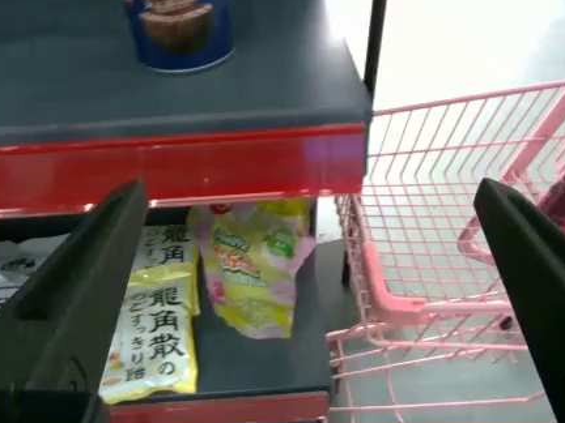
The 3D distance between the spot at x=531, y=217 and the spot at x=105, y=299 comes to 10.2 cm.
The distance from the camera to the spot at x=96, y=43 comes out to 29.3 cm.
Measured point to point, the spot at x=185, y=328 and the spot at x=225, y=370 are 7.3 cm apart.
